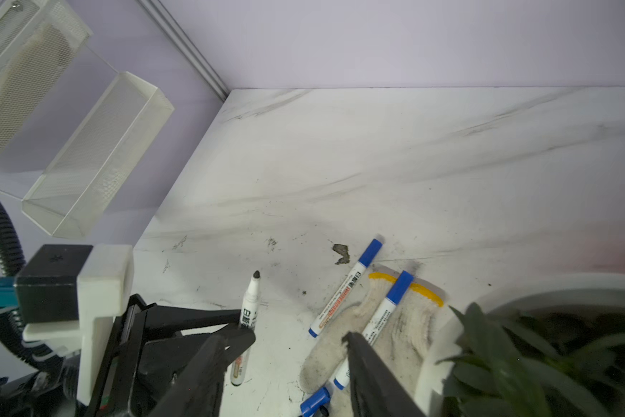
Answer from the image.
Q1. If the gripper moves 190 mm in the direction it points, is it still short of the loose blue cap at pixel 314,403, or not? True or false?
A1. False

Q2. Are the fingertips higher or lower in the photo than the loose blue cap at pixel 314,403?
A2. Higher

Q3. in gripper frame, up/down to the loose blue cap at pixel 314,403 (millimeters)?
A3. Down 212 mm

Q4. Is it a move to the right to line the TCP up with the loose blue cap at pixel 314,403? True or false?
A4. True

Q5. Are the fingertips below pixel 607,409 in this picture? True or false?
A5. False

